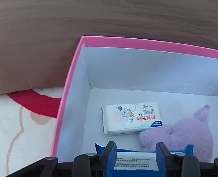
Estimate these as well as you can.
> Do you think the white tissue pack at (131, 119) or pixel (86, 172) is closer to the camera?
pixel (86, 172)
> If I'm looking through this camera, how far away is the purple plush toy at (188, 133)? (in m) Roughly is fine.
Its depth is about 0.22m.
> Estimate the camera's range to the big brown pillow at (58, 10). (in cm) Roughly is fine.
It's 22cm away.
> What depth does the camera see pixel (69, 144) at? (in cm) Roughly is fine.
I'd say 19cm.
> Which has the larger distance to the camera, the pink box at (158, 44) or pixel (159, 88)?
The farther one is pixel (159, 88).
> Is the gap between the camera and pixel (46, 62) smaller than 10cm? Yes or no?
no
